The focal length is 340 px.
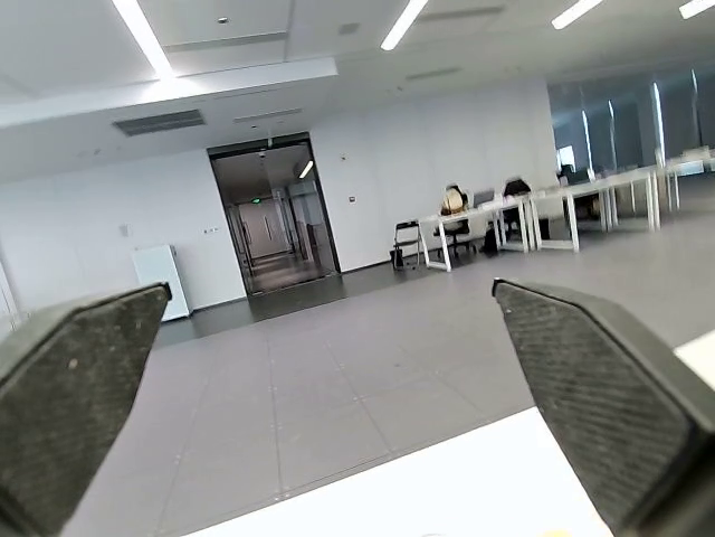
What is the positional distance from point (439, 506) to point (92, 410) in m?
0.37

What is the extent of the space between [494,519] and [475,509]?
20 millimetres

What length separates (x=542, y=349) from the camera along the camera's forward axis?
0.08 m

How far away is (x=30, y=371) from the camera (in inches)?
2.46

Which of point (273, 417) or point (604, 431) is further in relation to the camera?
point (273, 417)

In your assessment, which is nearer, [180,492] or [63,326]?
[63,326]

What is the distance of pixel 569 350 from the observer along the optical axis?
7.4cm

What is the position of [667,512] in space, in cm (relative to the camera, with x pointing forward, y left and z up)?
(6.1, -5.8, -4.2)

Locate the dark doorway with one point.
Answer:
[273, 224]

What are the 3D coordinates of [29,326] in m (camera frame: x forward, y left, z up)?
(0.068, 0.066, -0.009)

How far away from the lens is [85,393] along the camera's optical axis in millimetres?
74

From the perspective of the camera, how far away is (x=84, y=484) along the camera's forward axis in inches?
2.98

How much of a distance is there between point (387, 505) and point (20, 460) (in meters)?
0.38

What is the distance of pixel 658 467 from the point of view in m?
0.06

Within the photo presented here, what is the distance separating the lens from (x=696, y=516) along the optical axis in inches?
2.21

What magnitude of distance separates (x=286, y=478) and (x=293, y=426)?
32.9 centimetres

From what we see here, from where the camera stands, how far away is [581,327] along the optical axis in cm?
7.1

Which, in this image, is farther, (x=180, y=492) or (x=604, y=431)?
(x=180, y=492)
